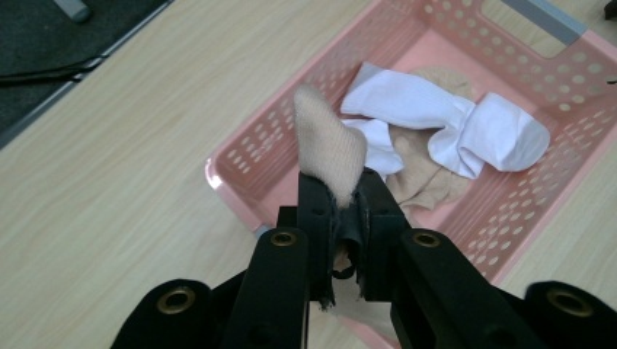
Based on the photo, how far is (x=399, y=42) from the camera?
13.70 inches

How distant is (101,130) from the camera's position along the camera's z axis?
0.338 metres

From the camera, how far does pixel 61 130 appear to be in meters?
0.340

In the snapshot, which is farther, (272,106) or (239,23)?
(239,23)

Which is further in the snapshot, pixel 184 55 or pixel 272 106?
pixel 184 55

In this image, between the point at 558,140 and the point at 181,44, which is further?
the point at 181,44

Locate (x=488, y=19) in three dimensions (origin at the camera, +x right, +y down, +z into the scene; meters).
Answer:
(0.174, -0.150, 0.303)

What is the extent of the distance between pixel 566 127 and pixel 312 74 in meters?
0.255

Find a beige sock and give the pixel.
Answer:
(329, 146)

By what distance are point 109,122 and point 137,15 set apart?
1.052 meters

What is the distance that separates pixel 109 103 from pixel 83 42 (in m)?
1.060

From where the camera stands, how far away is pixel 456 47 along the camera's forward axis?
346mm

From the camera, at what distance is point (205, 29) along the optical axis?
0.364 metres

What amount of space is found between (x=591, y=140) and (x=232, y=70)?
33.8 cm

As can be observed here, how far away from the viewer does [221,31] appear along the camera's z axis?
36.3cm

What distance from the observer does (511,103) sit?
0.323 meters

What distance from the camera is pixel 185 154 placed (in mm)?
330

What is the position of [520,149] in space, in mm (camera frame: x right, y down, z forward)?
(211, -26, 313)
